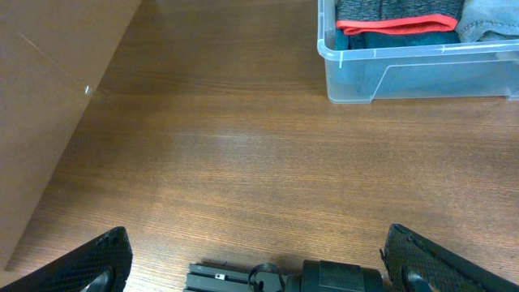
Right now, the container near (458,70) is 41.5 cm from the gripper tips.
